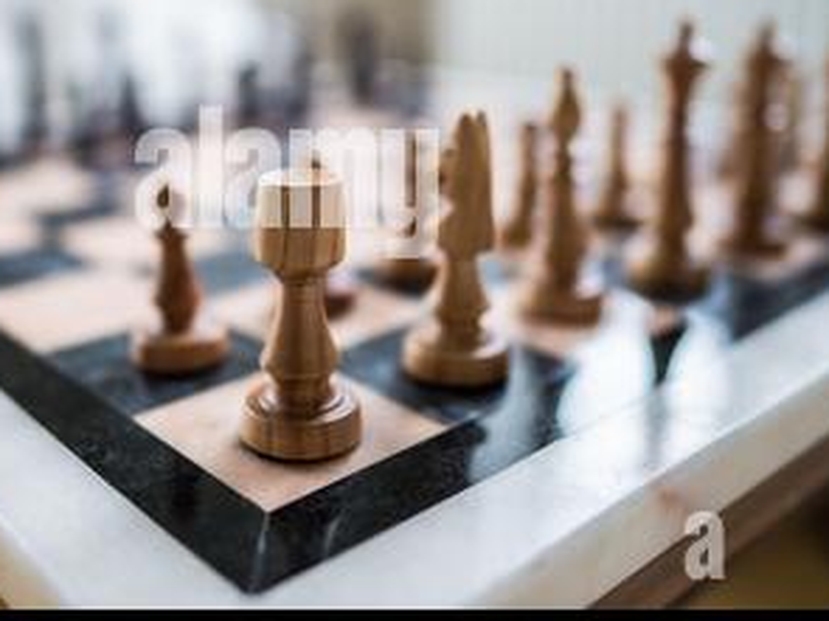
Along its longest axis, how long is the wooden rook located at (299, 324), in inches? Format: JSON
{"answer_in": 2.4}
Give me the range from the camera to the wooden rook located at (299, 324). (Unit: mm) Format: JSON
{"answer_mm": 269}
